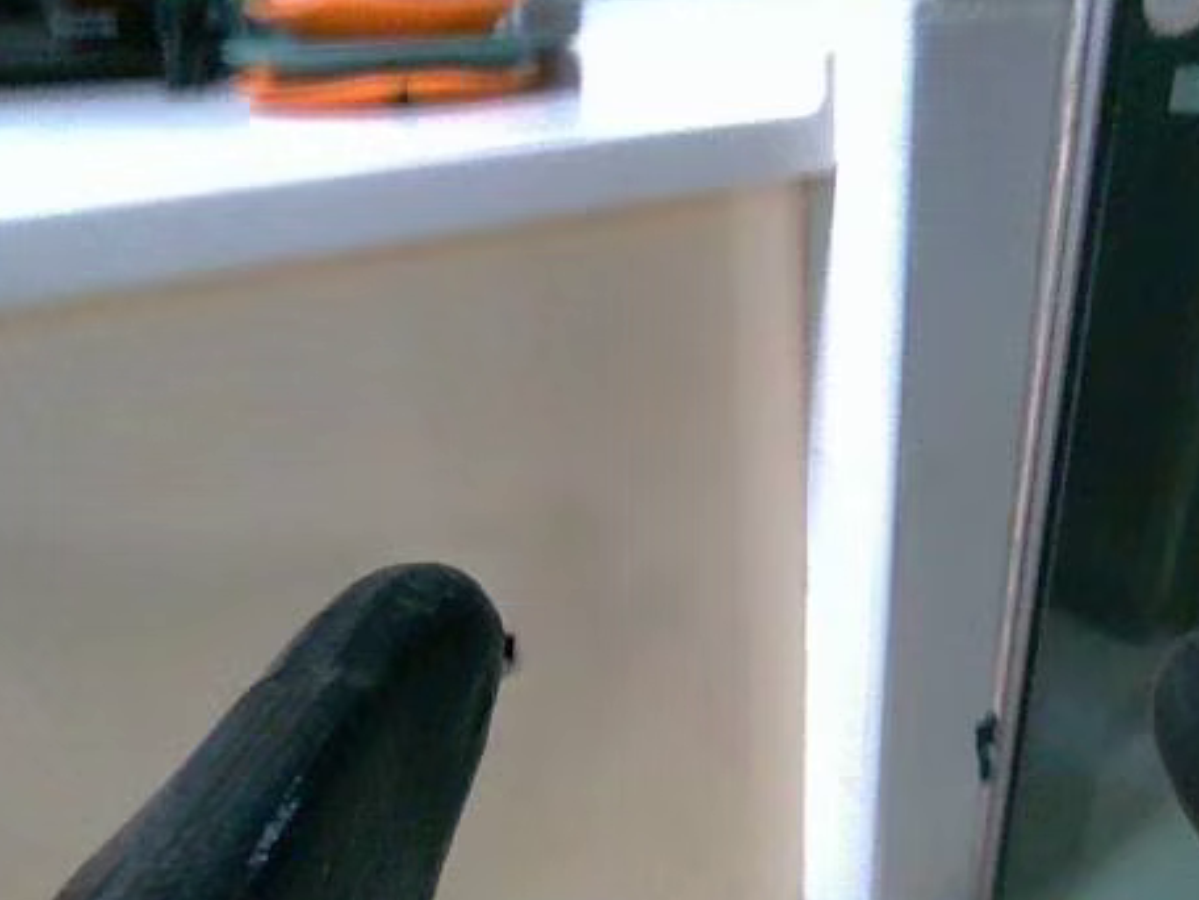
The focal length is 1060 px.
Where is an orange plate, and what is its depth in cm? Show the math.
Position in the image: (435, 85)
Edge pixels: (248, 93), (535, 84)
Size in pixels = sqrt((535 - 248)^2 + (93 - 84)^2) = 287 px
Physical size ≈ 18.6 cm
Distance = focal length * physical size / size in pixels = 1060 * 18.6 / 287 = 68.7 cm
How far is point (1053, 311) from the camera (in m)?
0.705
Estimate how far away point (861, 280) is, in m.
0.638
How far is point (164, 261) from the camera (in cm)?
44.8
